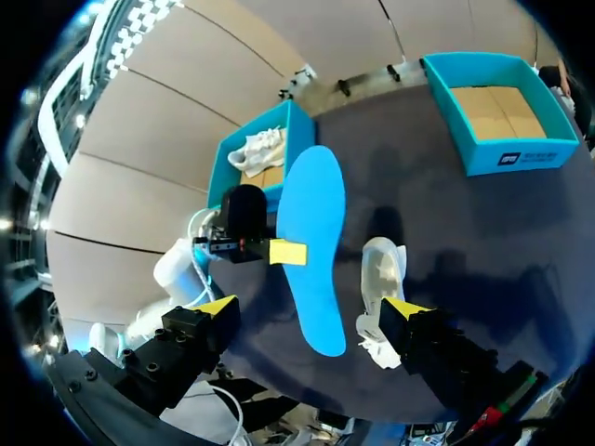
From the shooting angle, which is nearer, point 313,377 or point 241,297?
point 313,377

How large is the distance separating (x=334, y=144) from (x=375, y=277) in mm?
403

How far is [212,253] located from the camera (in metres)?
0.215

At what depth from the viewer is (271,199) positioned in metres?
0.521

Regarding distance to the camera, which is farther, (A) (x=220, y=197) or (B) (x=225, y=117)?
(B) (x=225, y=117)

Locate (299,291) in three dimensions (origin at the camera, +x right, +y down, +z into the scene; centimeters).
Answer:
(-1.2, 7.2, 21.8)

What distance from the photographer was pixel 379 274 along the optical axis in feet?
1.158

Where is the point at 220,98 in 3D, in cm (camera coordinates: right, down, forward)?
(-91.1, -132.9, 151.2)

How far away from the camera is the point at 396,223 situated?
42.1 centimetres

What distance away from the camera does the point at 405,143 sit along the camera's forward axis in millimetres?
432

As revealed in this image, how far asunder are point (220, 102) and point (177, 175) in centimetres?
85.5

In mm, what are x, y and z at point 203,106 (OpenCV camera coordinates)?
(-1050, -1198, 1430)

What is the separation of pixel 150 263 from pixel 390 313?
1.615 m

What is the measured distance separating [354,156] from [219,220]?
39.8 cm

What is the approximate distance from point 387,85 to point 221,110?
1625 millimetres

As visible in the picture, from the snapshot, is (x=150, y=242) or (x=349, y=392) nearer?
(x=349, y=392)

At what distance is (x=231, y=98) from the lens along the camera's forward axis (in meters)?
1.591

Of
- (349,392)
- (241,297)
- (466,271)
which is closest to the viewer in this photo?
(466,271)

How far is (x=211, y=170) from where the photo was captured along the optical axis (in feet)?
5.854

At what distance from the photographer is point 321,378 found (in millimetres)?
437

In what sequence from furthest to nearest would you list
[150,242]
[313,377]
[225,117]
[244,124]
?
[244,124]
[225,117]
[150,242]
[313,377]

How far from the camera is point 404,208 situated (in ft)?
1.361

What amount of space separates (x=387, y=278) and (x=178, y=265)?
1.280 feet
